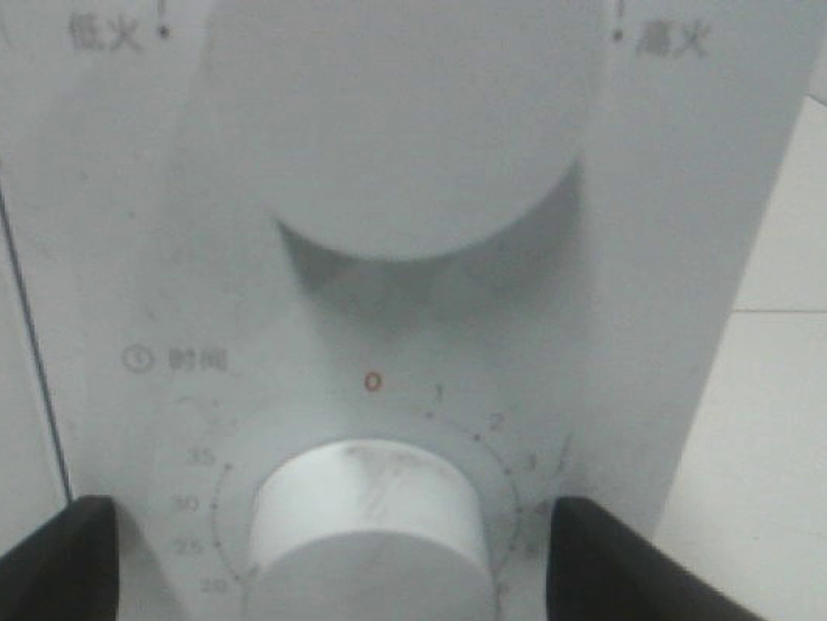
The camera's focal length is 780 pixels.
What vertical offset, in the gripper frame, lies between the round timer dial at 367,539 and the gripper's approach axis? 1.1 cm up
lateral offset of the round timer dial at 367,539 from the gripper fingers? 0.4 cm right
